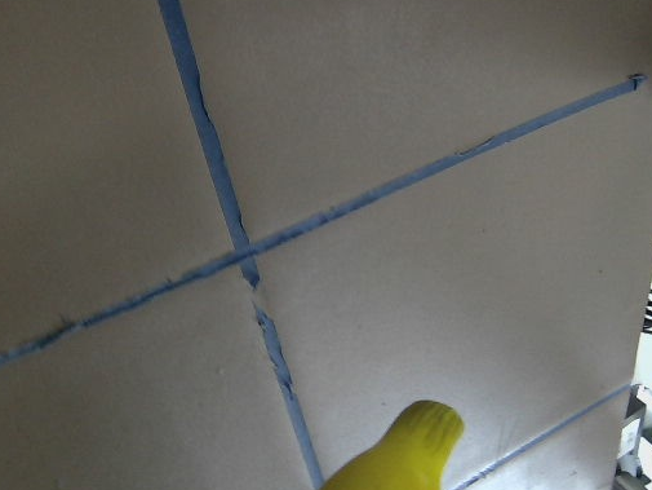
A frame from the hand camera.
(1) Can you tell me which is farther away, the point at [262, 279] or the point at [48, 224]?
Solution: point at [262, 279]
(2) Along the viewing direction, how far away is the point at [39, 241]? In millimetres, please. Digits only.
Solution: 311
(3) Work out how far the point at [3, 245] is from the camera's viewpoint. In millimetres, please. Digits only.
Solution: 303
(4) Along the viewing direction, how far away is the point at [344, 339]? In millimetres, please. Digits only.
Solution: 455
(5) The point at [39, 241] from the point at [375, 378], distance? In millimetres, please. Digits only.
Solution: 287
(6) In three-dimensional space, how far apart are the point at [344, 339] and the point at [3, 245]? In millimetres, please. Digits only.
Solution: 245
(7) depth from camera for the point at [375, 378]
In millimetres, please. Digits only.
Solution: 495
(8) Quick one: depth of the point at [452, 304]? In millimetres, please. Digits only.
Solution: 495
